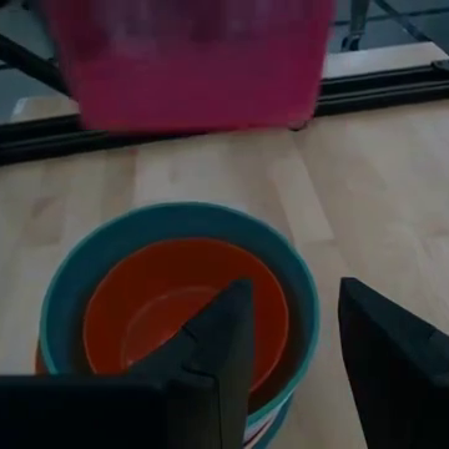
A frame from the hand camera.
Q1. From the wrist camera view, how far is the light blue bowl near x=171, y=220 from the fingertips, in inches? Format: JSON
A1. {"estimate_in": 7.3}

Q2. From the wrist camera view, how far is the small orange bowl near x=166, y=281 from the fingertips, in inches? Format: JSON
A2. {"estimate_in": 7.8}

